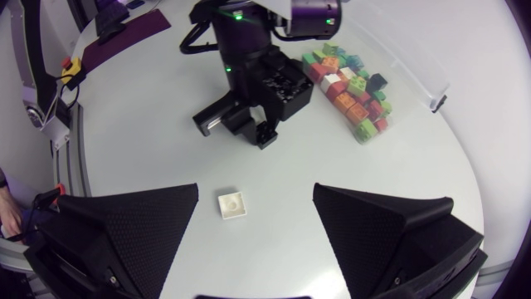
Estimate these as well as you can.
the white brick width, estimated - 0.032 metres
